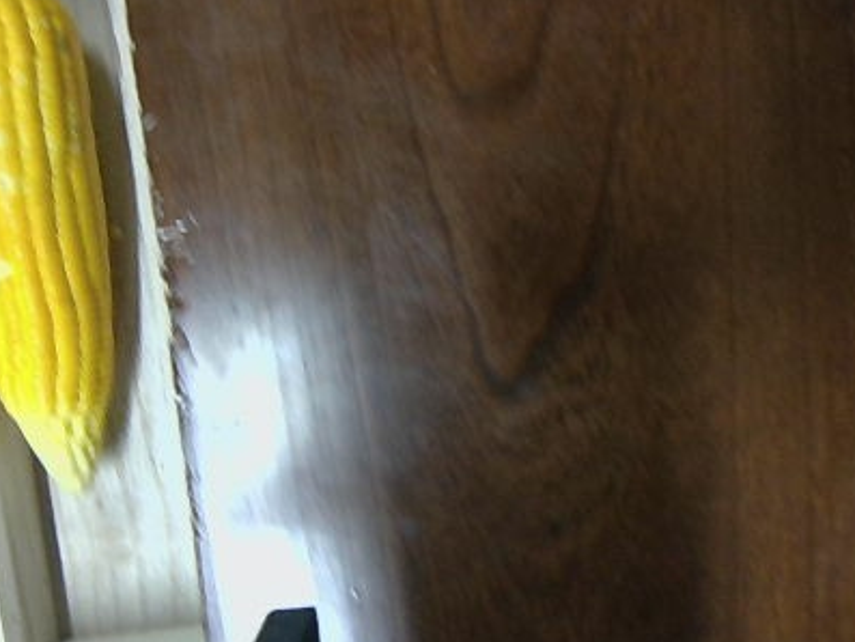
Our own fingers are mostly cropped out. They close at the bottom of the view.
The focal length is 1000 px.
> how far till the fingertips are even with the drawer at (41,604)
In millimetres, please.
211
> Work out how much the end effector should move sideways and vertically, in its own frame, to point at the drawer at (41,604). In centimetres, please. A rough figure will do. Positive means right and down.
-19, 9
